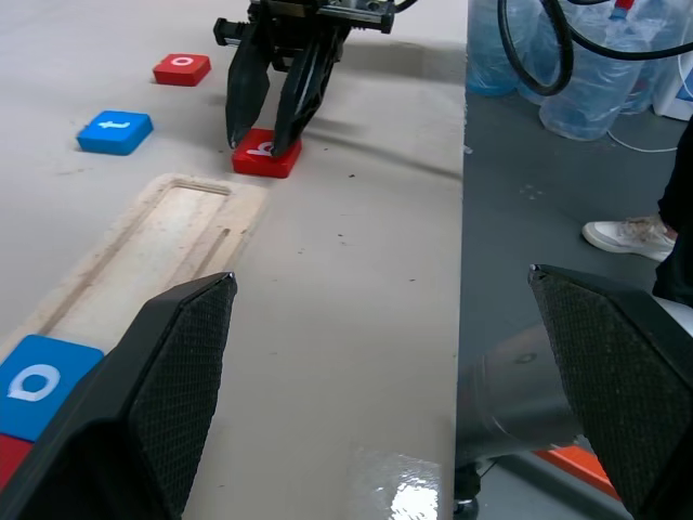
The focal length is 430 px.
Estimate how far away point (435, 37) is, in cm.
35.6
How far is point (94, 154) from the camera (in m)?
0.234
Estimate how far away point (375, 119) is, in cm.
26.2
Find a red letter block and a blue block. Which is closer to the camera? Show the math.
Red letter block: at (179, 69), depth ≈ 28.6 cm
Blue block: at (116, 132), depth ≈ 23.2 cm
Comparison: 23.2 < 28.6
Answer: blue block
